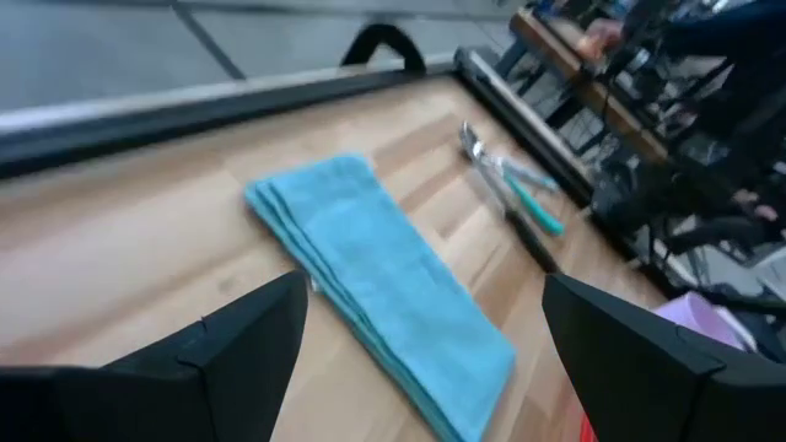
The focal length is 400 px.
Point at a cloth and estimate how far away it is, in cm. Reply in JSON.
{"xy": [381, 290], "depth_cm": 29.9}
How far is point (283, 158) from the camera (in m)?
0.33
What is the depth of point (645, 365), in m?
0.07
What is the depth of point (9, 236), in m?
0.20
